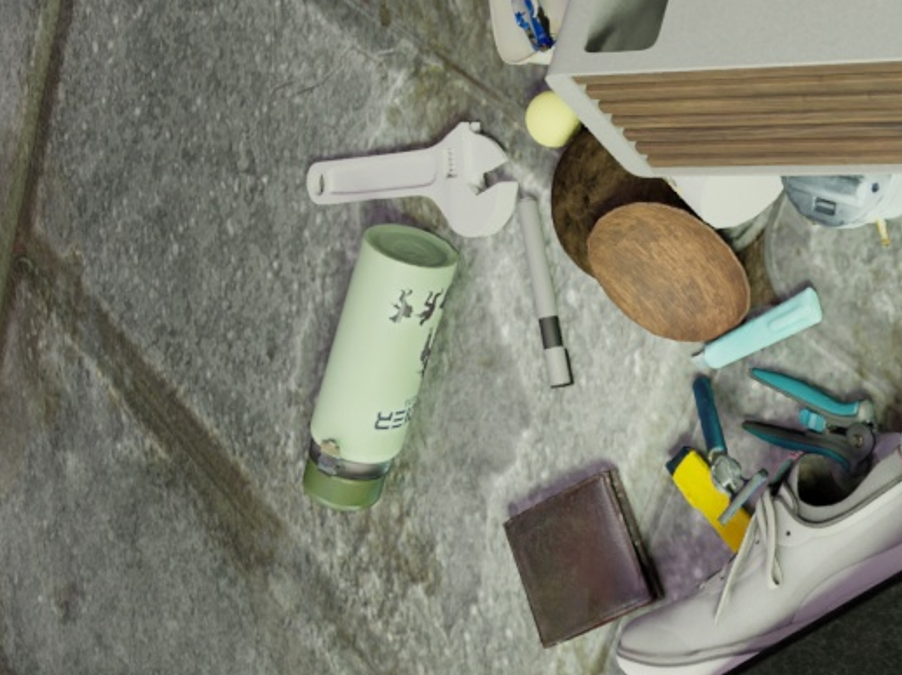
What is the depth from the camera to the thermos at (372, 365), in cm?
126.6
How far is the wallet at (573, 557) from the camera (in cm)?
114.3
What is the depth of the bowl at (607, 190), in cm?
108.6
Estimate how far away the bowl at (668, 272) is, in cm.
103.9
